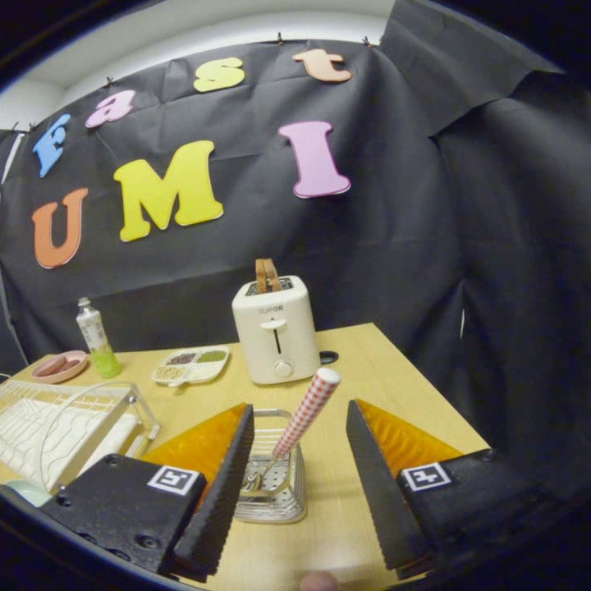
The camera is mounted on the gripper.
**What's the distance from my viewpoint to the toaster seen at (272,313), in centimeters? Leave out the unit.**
39.0

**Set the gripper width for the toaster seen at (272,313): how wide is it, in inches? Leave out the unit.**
4.7

